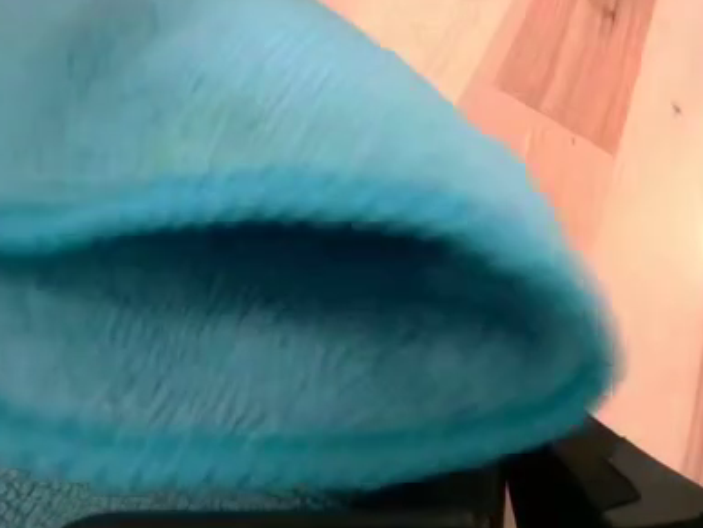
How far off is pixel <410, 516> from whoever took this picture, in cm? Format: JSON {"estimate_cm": 3.4}
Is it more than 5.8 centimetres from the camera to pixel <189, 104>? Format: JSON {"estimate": true}
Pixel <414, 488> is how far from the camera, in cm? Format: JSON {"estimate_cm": 6.2}
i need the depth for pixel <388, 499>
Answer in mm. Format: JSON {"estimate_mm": 60}
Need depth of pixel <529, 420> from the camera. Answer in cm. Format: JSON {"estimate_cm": 7.8}
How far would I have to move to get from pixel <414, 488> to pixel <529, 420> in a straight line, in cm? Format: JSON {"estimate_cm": 2.5}
